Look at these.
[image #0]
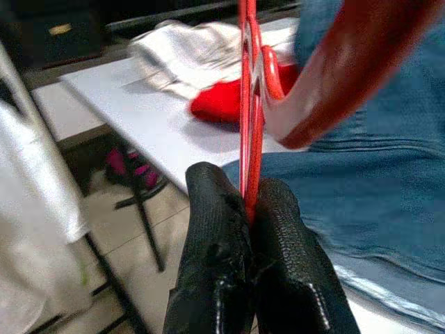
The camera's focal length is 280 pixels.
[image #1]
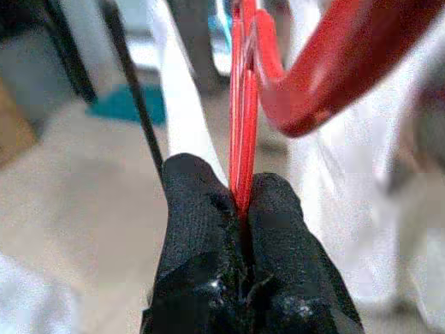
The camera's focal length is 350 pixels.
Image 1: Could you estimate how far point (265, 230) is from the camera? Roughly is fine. ~70 mm
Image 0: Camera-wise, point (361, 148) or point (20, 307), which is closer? Point (361, 148)
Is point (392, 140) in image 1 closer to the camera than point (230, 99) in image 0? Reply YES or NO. NO
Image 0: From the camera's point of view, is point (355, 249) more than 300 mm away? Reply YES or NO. NO
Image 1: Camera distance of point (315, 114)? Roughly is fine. ~66 mm
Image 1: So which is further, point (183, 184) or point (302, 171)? Point (302, 171)
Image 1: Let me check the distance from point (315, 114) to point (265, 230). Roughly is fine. ~25 mm
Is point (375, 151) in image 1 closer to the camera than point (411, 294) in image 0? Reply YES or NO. NO
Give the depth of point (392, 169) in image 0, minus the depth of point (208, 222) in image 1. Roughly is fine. 175 mm
